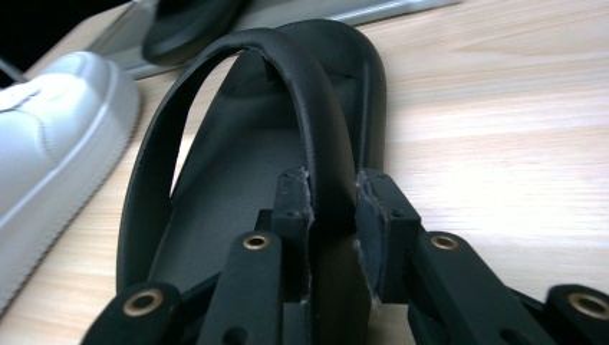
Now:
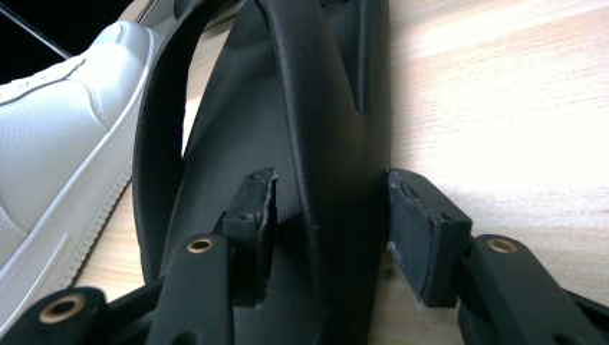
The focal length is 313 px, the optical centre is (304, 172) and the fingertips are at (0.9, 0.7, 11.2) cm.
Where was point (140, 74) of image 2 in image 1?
[97, 109]
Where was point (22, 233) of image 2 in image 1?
out of view
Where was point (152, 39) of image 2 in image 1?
[116, 74]
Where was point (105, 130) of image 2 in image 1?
[52, 164]
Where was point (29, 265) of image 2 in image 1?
out of view
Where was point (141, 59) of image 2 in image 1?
[100, 94]
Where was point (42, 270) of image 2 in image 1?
out of view
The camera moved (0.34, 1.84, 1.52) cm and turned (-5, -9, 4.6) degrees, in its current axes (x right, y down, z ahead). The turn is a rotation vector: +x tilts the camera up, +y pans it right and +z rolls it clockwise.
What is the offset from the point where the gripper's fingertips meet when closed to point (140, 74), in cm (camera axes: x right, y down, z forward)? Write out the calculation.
In image 1: (97, 109)
Lens distortion: small
With the camera's turn undone = (97, 109) rotated by (5, 9, -4.6) degrees = (154, 101)
Parallax in y = 101 − 74 = 27 px
Pixels from centre = 101 − 172 = -71 px
Depth = (focal length × move down − pixels from centre × move ahead) ÷ parallax = (313 × 1.84 − (-71) × 1.52) ÷ 27 = (575.92 − (-107.92)) ÷ 27 = 683.84 ÷ 27 = 25.3 cm
Right of the camera ≈ -13.4 cm
Down from the camera ≈ -8.0 cm
From the fingertips = (right, down, depth) − fingertips = (-13.4, -8.0, 25.3) − (0.9, 0.7, 11.2) = (-14.3, -8.7, 14.1) cm
Between the fingers? no
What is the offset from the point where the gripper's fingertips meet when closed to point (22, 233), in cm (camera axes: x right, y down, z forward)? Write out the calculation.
In image 1: out of view, so can't triangulate
Depth ≈ 18.3 cm
Right of the camera = (x − centre x) × depth ÷ focal length = (22 − 304) × 18.3 ÷ 313 = -16.5 cm
Down from the camera = (y − centre y) × depth ÷ focal length = (233 − 172) × 18.3 ÷ 313 = 3.6 cm
From the fingertips = (right, down, depth) − fingertips = (-16.5, 3.6, 18.3) − (0.9, 0.7, 11.2) = (-17.4, 2.9, 7.1) cm
Between the fingers? no
